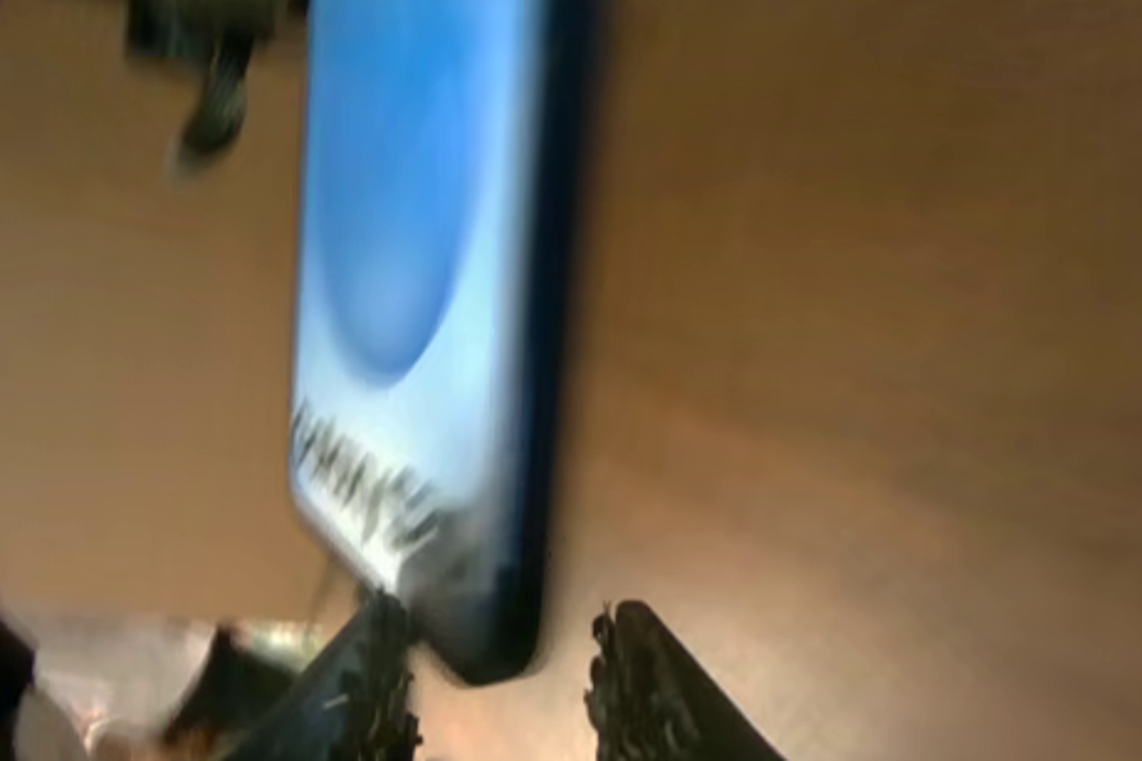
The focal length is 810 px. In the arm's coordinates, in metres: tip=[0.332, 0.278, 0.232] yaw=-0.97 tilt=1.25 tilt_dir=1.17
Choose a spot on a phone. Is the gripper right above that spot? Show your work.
Phone: at (411, 322)
Spot straight below the gripper: (515, 634)
Gap right in the image ≈ 0.008 m (measured in the arm's xy plane; from this camera angle, the point appears left of the landing spot)
Gap up in the image ≈ 0.032 m
Image right, in the arm's axes = (cos(yaw), sin(yaw)) = (cos(-0.97), sin(-0.97)) = (0.565, -0.825)
Image up, in the arm's axes = (-sin(yaw), cos(yaw)) = (0.825, 0.565)
Move = gap right × image right + gap up × image up = 0.008 × (0.565, -0.825) + 0.032 × (0.825, 0.565) = (0.031, 0.011) m
New position = tip + move = (0.332, 0.278) + (0.031, 0.011) = (0.363, 0.289) m
Distance to move = √(0.031² + 0.011²) = 0.033 m
Lined up (within 0.02 m)? 0.033 ≥ 0.02, so no
